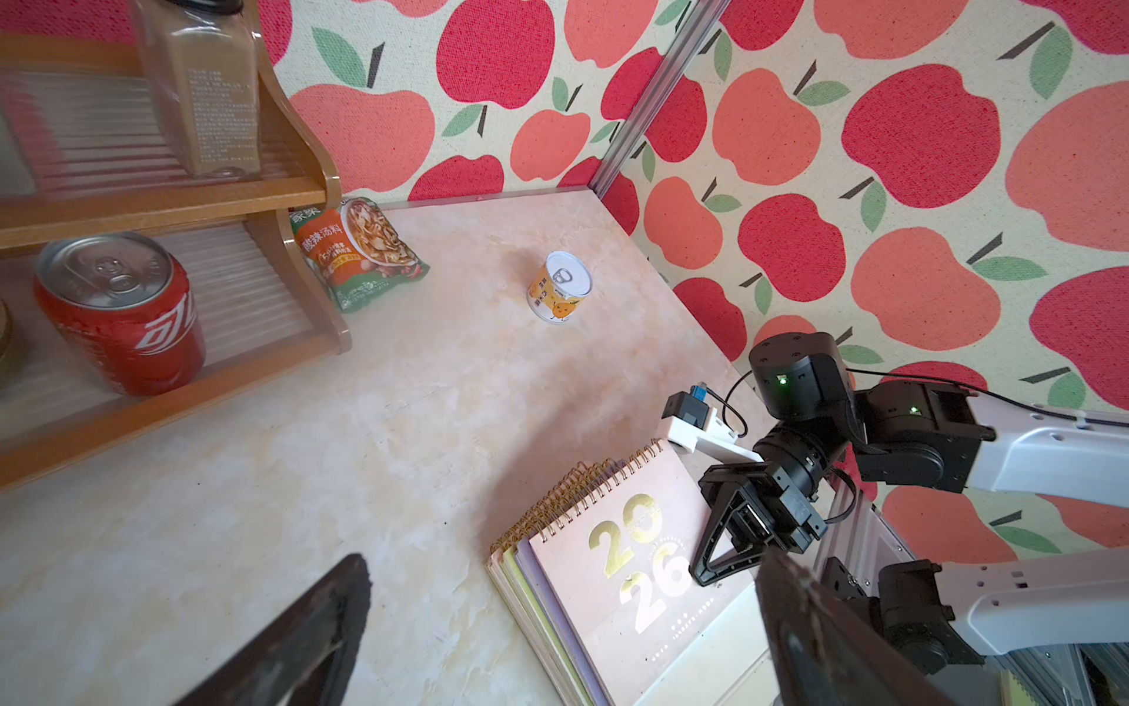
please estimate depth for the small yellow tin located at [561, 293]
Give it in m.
0.521 m.
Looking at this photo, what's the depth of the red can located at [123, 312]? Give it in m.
0.227 m.
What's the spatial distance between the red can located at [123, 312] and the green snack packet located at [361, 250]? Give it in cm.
22.5 cm.
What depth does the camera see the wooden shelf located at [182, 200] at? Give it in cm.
23.0 cm.
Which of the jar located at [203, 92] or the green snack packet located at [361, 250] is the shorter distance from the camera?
The jar.
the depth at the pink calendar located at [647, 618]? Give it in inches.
12.3 in.
